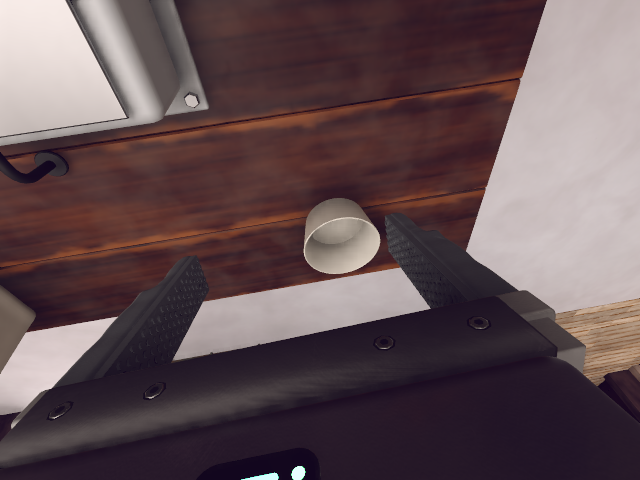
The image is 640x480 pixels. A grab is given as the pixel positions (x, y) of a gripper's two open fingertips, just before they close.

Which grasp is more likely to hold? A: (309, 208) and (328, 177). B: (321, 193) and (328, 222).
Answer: B

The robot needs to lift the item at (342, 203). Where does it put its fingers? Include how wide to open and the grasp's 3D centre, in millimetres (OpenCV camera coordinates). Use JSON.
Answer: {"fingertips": [[348, 222], [361, 188]], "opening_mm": 51, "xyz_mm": [43, -42, 382]}

